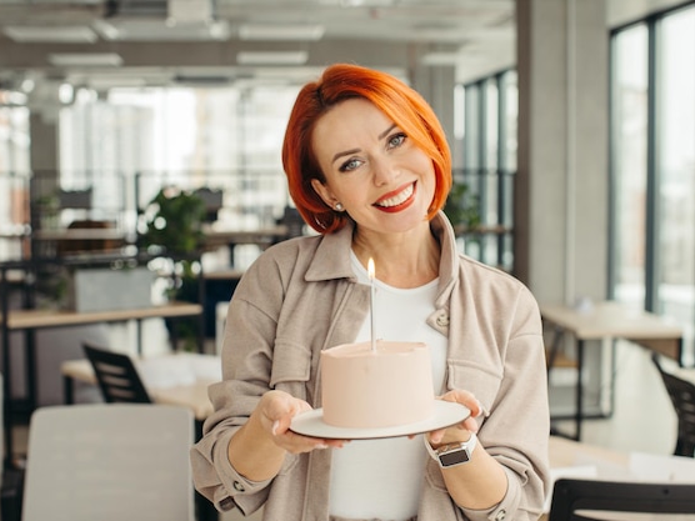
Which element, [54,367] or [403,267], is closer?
[403,267]

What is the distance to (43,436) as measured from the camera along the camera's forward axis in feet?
8.91

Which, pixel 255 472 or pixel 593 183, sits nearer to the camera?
pixel 255 472

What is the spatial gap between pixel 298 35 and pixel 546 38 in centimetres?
463

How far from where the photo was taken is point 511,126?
1252cm

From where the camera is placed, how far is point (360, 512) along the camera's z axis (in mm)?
1393

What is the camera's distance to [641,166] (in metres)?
9.12

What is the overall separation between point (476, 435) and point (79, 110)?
1238 centimetres

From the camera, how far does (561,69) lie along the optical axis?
22.1 feet

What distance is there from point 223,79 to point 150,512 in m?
10.5

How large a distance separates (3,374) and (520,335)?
431 cm

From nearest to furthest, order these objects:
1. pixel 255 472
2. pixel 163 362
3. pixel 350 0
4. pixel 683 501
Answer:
pixel 255 472, pixel 683 501, pixel 163 362, pixel 350 0

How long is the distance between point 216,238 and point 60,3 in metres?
2.94

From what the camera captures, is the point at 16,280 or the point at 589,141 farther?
the point at 16,280

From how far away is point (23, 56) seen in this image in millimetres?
12555

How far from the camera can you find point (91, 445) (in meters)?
2.71

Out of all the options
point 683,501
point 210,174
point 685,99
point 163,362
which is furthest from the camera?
point 210,174

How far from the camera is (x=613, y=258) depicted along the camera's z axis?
9766mm

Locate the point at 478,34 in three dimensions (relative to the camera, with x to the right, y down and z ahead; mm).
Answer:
(1567, -2714, 12117)

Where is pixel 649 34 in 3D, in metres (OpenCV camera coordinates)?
(2.67, -2.00, 8.94)

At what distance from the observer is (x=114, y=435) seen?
2.71 meters

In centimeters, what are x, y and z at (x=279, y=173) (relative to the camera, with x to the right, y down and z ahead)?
(-84, -108, 1252)

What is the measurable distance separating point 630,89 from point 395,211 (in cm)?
863
